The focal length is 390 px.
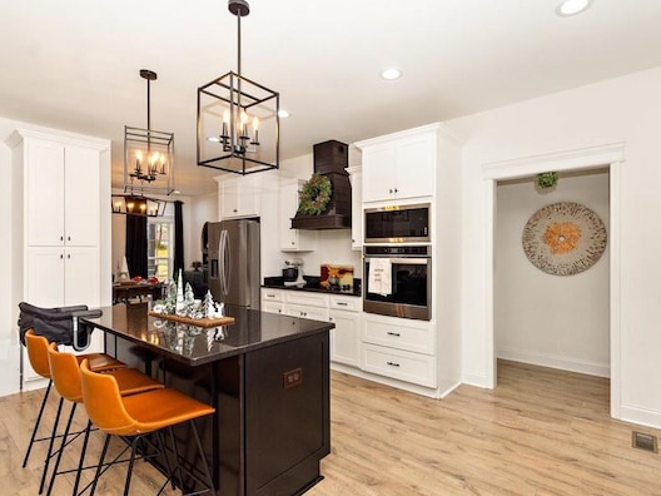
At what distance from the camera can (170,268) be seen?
9.31 metres

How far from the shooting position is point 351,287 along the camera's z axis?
4.79 metres

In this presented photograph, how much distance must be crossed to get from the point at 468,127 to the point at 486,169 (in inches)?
19.5

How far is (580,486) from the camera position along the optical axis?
2.14 m

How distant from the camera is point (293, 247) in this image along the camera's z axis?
5.23 meters

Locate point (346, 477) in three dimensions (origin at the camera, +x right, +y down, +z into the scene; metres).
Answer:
(0.10, 1.38, 2.29)

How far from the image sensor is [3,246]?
13.6ft

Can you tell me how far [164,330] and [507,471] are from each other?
2.24m

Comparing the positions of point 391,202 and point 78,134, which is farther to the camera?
point 78,134

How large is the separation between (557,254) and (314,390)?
3482 millimetres

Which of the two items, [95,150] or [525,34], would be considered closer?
[525,34]

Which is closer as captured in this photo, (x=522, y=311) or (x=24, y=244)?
(x=24, y=244)

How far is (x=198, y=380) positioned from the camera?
2.09m

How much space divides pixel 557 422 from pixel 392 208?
228 cm

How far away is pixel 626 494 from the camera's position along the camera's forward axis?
2.06m

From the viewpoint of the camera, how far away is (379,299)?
3834 millimetres

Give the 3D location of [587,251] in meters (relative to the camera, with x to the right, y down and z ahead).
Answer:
(2.82, 0.04, 4.10)

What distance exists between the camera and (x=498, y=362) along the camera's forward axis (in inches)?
184

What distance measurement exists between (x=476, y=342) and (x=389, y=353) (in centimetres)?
89

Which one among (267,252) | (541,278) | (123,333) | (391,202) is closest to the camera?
(123,333)

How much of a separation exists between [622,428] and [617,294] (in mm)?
1018

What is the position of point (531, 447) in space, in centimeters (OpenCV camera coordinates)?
(139, 138, 258)

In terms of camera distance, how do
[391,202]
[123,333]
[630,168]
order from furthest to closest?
[391,202], [630,168], [123,333]
